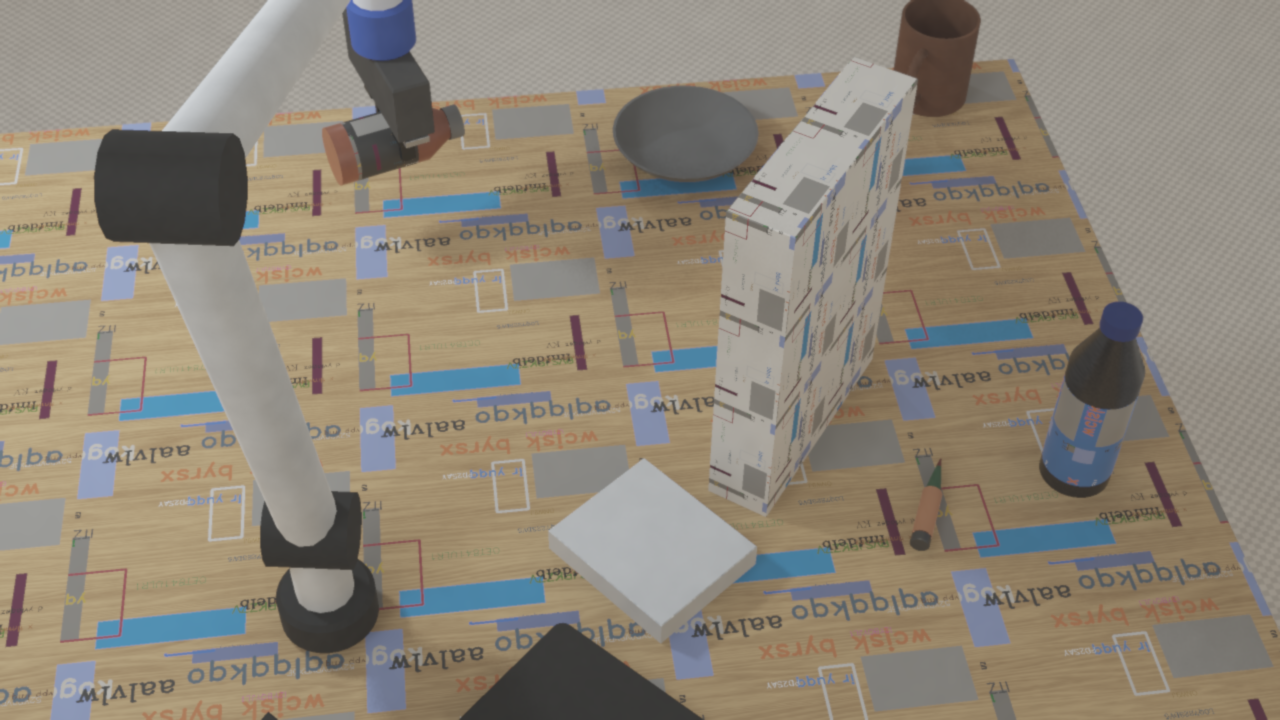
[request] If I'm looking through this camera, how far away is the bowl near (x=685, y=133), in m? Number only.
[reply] 1.68
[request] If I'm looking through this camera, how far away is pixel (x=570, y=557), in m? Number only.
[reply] 1.31
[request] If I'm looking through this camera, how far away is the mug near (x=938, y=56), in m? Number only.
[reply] 1.65
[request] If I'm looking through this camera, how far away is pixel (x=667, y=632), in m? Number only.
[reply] 1.27
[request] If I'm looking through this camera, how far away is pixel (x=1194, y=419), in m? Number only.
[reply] 2.37
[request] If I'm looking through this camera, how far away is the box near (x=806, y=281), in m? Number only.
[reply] 1.20
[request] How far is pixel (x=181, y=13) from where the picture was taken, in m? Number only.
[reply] 3.00
